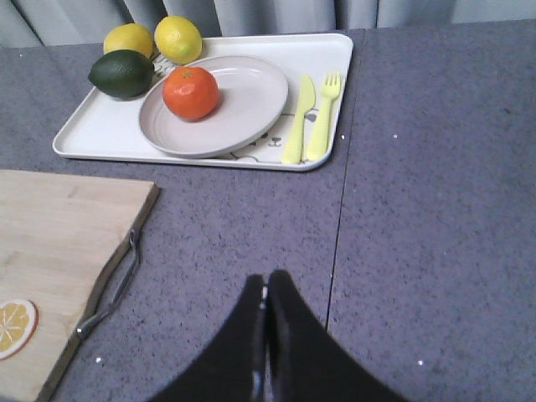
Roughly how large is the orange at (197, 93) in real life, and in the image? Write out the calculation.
Real span ~ 7.0 cm
Edges: (162, 93), (219, 93)
Span in pixels = 219 - 162 = 57 px
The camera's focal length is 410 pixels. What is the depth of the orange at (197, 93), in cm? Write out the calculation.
Distance from the camera = focal length * real span / span in pixels = 410 * 7.0 / 57 = 50.4 cm
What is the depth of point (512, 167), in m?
0.416
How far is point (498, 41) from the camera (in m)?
0.549
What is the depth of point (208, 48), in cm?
65.9
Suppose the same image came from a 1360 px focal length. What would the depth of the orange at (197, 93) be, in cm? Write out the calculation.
Distance from the camera = focal length * real span / span in pixels = 1360 * 7.0 / 57 = 167.0 cm
